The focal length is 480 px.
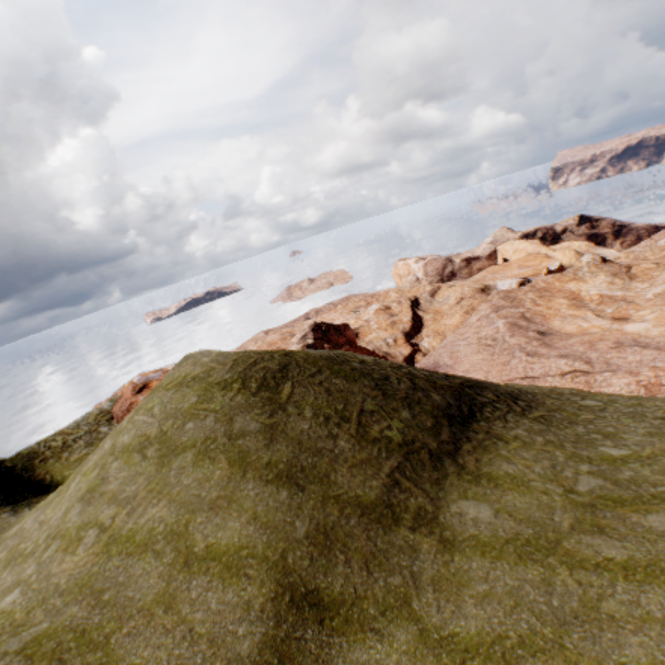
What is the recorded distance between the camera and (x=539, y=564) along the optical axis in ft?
39.7

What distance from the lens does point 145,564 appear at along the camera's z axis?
12970mm

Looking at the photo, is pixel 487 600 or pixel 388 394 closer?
pixel 487 600

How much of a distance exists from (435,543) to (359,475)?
2955mm

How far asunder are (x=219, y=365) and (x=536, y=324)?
31.9 m

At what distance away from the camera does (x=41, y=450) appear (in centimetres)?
3404

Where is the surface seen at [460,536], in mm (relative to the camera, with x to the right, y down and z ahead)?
(3368, 5382, 13286)

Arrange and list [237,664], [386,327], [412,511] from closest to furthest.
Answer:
[237,664] → [412,511] → [386,327]

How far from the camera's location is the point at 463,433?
18.2 meters

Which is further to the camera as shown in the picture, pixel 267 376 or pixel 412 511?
pixel 267 376

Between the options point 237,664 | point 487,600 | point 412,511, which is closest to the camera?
point 237,664

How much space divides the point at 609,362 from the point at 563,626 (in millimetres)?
24675

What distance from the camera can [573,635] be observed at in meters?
10.2

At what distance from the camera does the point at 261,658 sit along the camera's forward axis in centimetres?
1043

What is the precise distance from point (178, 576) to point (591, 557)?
10.1 meters

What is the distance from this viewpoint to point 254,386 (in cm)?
1823

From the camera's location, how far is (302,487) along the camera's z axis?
1439 cm

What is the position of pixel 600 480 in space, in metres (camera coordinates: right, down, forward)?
(8.29, 4.57, 15.61)

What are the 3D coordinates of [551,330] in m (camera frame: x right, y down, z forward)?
(18.24, -0.15, 41.22)

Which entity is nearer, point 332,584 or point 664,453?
point 332,584

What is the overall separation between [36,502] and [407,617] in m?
25.3

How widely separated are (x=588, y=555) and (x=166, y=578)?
10.4 m

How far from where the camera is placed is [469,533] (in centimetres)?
1334
